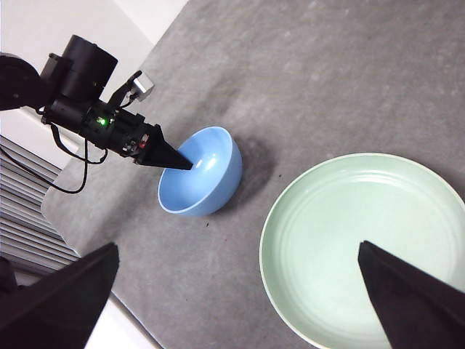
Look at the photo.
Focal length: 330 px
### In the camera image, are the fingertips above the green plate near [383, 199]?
No.

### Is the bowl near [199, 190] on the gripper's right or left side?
Looks like left.

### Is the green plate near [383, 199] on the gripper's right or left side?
Looks like right.

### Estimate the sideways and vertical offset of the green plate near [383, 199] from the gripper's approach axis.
Shift 151 millimeters right and 77 millimeters down.

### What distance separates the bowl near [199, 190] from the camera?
480 millimeters, roughly.

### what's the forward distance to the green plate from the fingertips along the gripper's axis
Roughly 206 millimeters.

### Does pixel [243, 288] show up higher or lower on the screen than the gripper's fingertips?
Pixel [243, 288] is lower in the frame.

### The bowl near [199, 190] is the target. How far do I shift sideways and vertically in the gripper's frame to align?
It's 57 millimeters left and 126 millimeters down.

